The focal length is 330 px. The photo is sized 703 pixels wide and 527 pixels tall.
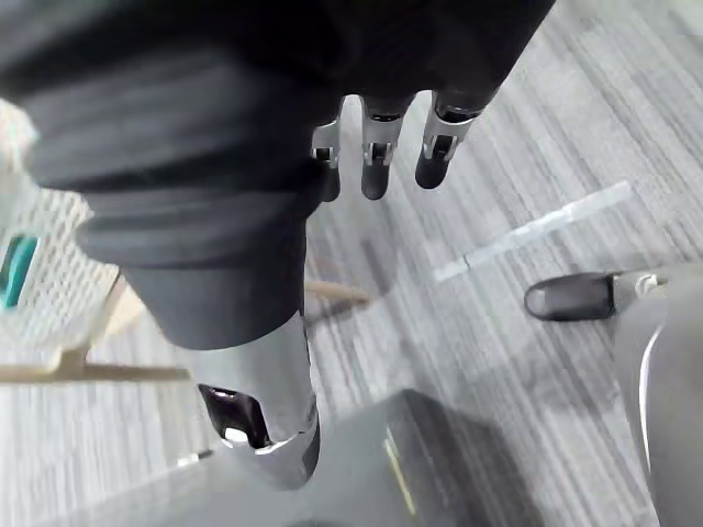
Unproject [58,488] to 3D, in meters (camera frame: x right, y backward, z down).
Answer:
(-1.035, -1.180, 0.773)

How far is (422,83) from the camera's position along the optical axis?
0.07m

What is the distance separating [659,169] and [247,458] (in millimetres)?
709

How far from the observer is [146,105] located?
0.04m

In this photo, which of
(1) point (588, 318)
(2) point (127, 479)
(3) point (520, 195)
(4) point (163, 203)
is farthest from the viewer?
(2) point (127, 479)

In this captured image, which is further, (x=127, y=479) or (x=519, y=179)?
(x=127, y=479)

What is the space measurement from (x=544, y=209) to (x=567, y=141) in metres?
0.12

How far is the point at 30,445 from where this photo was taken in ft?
4.37

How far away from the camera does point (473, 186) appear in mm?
641

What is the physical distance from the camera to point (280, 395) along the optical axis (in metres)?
0.07

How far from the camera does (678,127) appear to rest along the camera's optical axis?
510 millimetres

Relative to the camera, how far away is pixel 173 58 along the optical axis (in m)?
0.04

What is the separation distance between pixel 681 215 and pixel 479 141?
337mm

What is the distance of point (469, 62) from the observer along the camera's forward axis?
68 millimetres

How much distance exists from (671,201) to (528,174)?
0.21m

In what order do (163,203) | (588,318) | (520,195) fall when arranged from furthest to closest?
(520,195) → (588,318) → (163,203)

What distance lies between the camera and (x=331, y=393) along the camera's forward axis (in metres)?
0.73

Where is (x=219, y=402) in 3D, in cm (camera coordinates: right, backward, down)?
(-2.7, -7.2, 2.8)

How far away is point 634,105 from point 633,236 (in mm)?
222

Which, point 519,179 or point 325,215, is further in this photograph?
point 325,215

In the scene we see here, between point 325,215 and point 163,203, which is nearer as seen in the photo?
point 163,203

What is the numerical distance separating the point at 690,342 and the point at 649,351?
18 millimetres

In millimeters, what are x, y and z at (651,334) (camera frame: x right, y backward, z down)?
(168, -179, 32)
